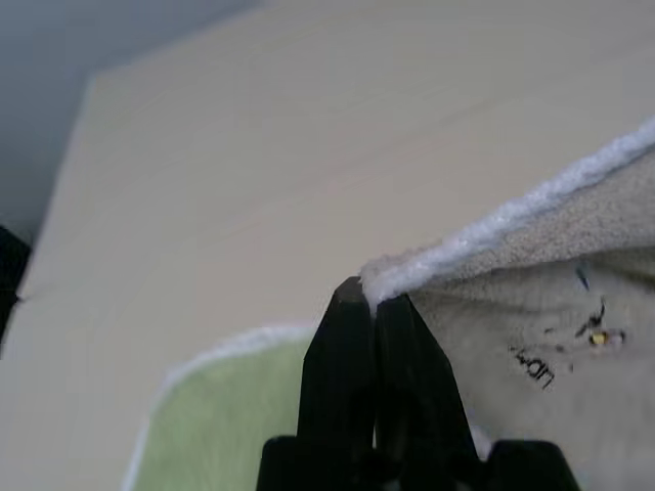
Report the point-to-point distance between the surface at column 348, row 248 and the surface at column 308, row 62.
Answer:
14.6 inches
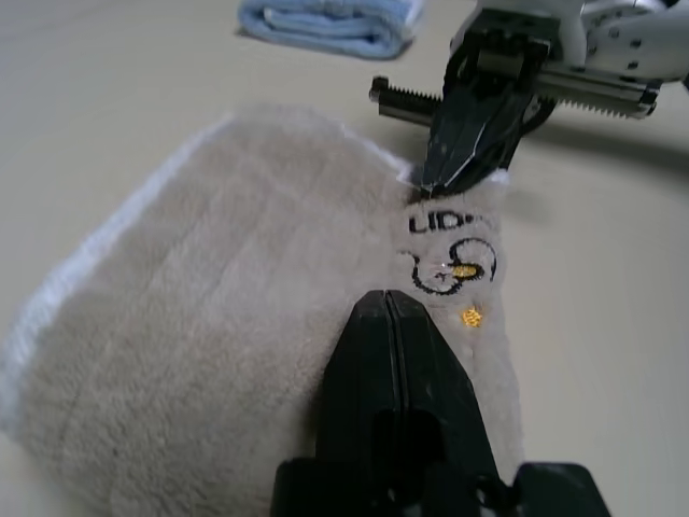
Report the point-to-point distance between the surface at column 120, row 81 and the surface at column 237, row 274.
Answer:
9.1 inches
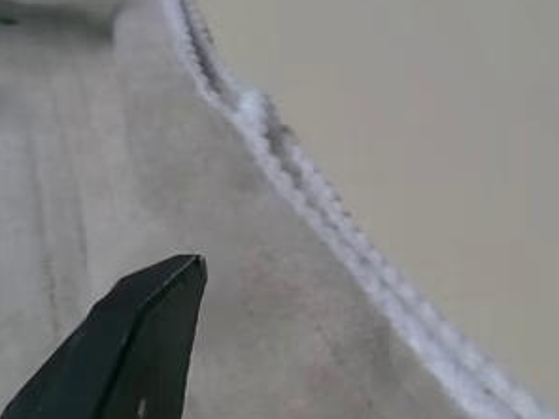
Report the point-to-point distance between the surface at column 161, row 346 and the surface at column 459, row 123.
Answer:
7.8 inches
